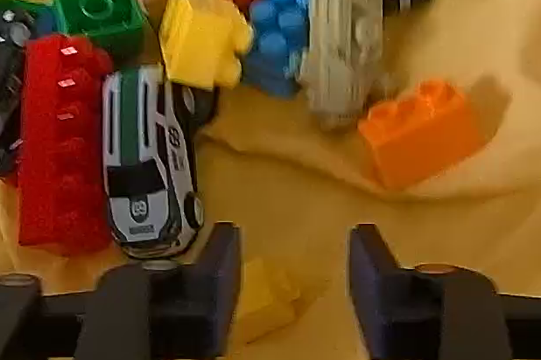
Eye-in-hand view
In this photo, which way should my eyes move to go from the yellow brick near 203,33 to the small orange plastic brick near 422,132, left or right?
right
Which sits closer to the frame's left border: the green brick near 95,6 or the yellow brick near 203,33?
the green brick
Reading this image like a line of English text, which would you reach first, the green brick near 95,6 or the small orange plastic brick near 422,132?
the green brick
Which of the small orange plastic brick near 422,132 or the green brick near 95,6 survives longer if the picture is cropped downward from its top?
the small orange plastic brick
